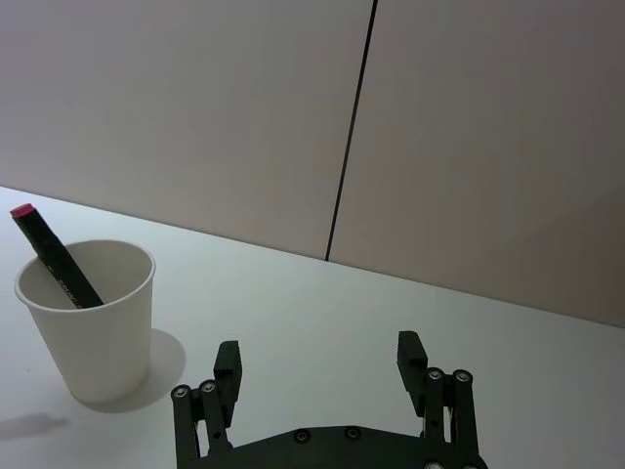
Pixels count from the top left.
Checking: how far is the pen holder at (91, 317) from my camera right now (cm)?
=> 29.1 cm
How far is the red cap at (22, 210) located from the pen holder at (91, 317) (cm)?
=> 9.6 cm
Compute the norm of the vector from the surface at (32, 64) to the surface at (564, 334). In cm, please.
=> 85.3 cm
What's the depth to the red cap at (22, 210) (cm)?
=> 28.9 cm
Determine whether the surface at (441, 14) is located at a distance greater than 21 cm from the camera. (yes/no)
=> Yes
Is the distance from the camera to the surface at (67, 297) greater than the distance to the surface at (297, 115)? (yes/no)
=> No
